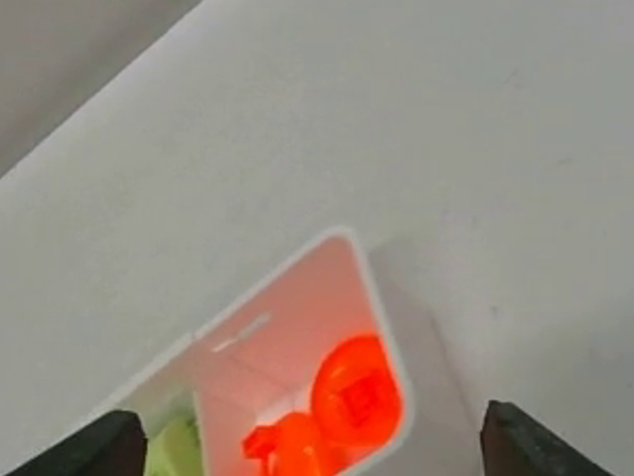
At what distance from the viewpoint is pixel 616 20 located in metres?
0.350

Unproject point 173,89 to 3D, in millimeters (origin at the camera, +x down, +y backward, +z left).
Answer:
(-101, -587, 98)

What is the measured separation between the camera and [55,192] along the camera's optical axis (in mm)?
646

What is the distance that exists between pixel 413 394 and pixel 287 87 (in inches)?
10.81

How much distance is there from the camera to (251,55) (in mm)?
535

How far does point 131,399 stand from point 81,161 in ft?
1.061

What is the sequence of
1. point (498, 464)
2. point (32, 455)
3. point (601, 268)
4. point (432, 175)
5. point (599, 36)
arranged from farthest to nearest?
1. point (32, 455)
2. point (432, 175)
3. point (599, 36)
4. point (601, 268)
5. point (498, 464)

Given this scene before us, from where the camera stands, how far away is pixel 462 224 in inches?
14.03

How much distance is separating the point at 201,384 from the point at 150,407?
0.026 meters

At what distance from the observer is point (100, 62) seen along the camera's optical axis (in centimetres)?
67.2

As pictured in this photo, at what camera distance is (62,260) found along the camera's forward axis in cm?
59.2

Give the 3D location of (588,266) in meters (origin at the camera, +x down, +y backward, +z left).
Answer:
(0.011, -0.305, -0.101)

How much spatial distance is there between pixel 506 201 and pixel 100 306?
28.8 cm

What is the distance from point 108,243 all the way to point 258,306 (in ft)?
0.813

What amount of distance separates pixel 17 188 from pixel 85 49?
0.132 meters

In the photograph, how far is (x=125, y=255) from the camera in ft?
1.755

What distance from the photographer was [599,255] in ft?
0.999

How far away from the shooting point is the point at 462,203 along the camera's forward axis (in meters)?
0.361

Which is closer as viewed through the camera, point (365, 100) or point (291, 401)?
point (291, 401)

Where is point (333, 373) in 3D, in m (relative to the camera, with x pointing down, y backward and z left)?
(0.056, -0.338, -0.007)

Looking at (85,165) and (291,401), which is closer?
(291,401)

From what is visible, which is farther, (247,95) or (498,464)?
(247,95)

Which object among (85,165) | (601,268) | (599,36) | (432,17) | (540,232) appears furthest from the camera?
(85,165)
